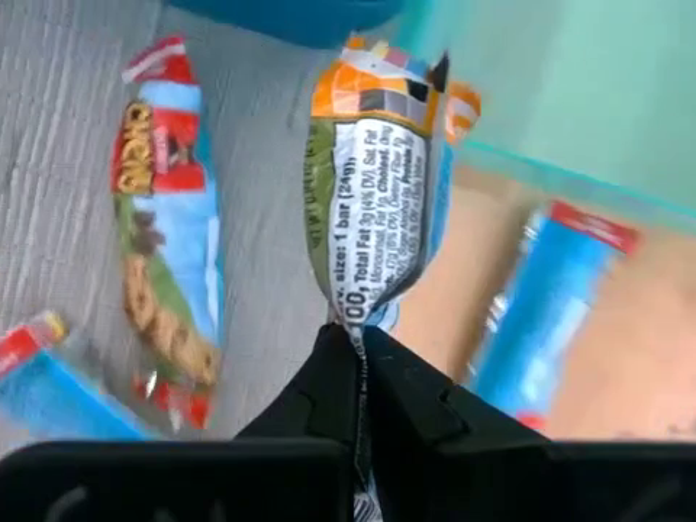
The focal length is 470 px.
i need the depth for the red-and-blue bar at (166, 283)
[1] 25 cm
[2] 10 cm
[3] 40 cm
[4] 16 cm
4
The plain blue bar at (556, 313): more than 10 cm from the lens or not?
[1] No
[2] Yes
2
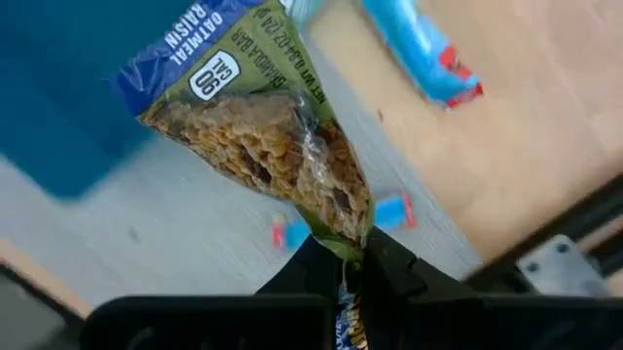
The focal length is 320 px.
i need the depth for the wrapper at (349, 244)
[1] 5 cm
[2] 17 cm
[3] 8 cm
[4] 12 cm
3
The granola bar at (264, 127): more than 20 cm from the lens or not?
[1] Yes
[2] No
2
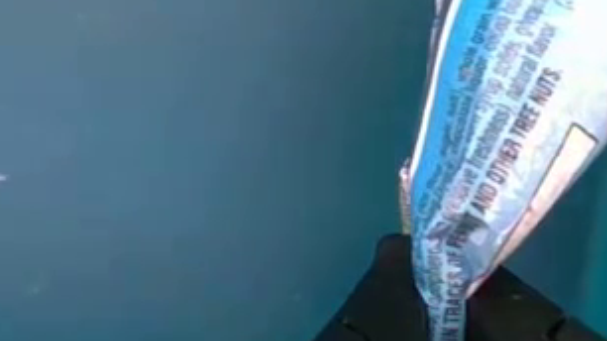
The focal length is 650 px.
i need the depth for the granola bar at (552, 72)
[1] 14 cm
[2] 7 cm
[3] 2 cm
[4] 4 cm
2
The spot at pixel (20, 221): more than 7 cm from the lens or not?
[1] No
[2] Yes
2
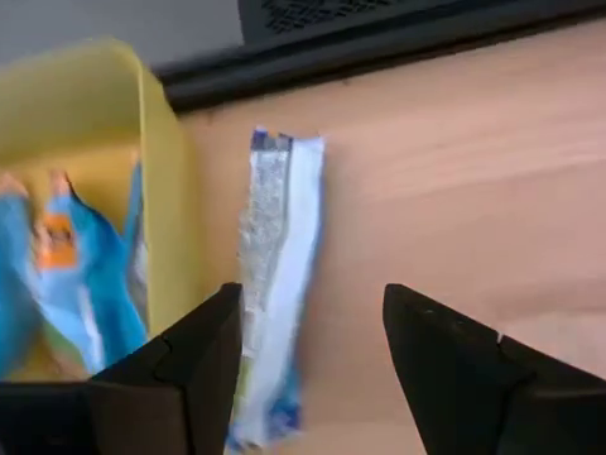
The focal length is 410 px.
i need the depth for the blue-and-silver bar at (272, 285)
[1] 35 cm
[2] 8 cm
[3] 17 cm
3
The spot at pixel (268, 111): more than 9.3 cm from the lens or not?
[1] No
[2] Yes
2
